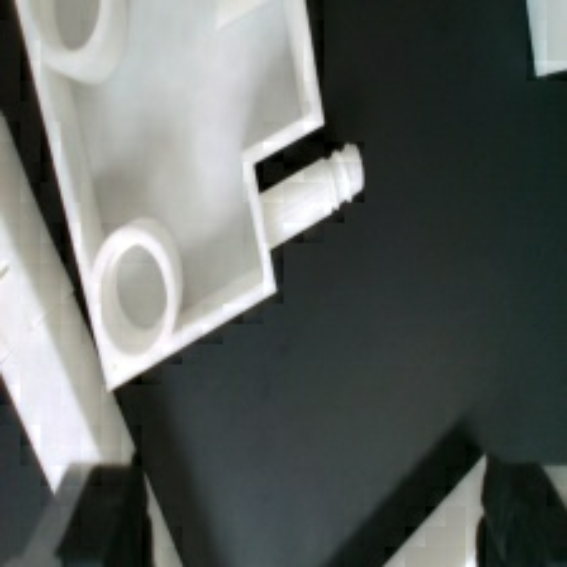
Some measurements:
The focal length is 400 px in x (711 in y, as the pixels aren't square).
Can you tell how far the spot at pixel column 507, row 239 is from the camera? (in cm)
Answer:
21.1
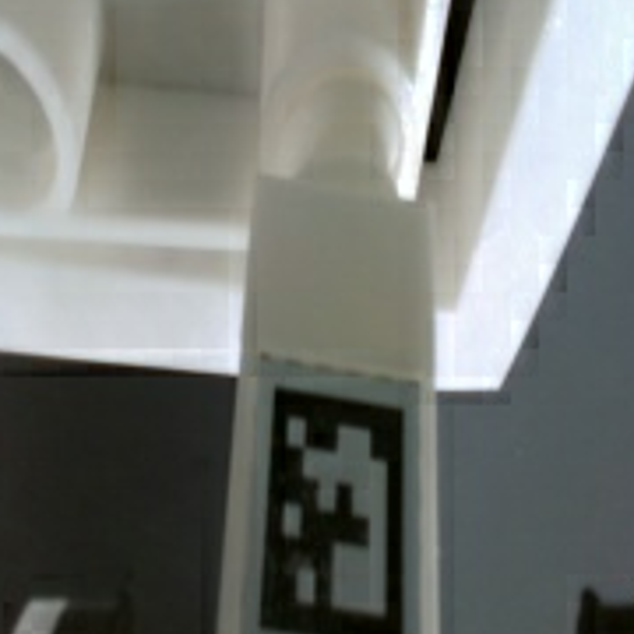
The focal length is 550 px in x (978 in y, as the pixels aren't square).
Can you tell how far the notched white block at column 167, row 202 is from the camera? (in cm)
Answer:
12.6
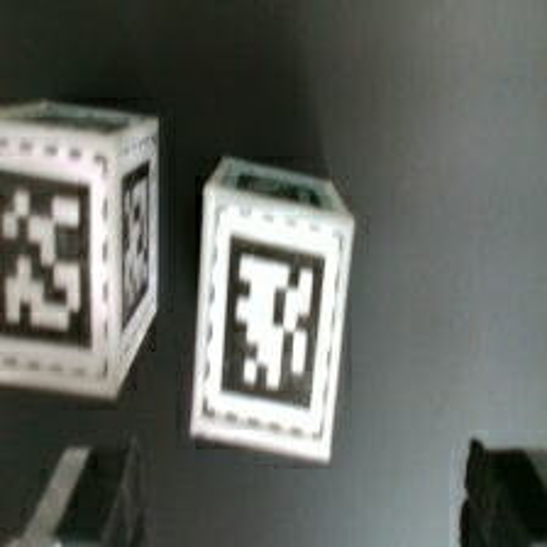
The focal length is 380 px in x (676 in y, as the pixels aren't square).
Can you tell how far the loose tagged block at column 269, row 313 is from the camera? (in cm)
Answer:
8.2
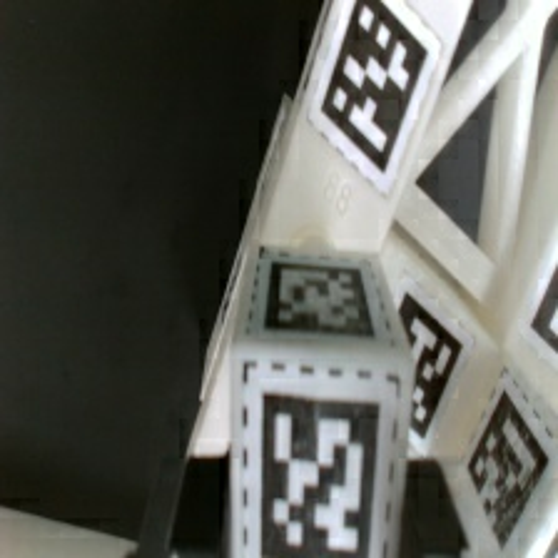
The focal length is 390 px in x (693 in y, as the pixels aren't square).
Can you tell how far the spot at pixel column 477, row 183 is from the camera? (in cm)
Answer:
20.9
